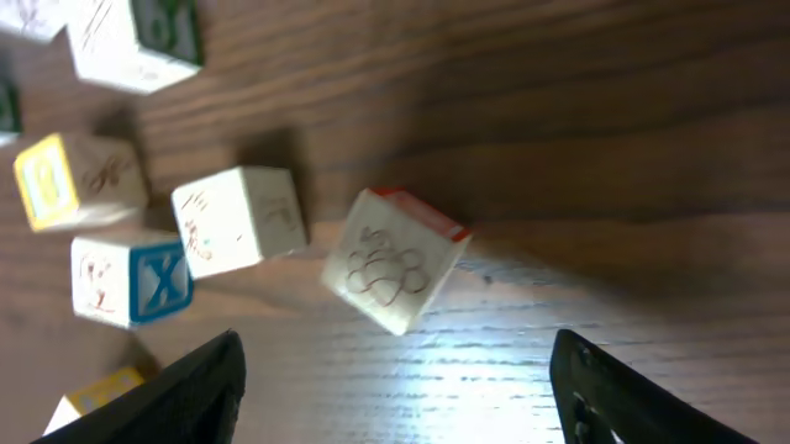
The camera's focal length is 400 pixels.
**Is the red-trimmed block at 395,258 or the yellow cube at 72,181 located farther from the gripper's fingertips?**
the yellow cube

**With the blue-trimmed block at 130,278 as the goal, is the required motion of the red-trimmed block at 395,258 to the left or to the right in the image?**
left

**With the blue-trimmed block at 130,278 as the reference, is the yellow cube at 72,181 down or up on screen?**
up

